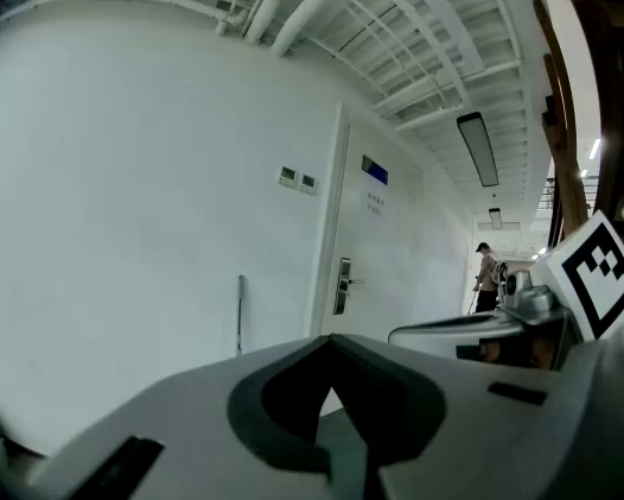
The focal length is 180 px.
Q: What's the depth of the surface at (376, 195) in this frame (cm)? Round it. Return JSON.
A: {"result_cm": 116}
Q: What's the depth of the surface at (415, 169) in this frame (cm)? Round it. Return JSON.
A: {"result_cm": 150}
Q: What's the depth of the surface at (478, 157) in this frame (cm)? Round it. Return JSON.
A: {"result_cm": 114}
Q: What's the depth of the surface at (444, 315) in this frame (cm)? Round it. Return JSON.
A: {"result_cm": 213}
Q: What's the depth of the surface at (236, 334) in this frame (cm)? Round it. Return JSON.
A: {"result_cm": 71}
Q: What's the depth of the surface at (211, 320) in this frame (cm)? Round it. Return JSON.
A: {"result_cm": 66}
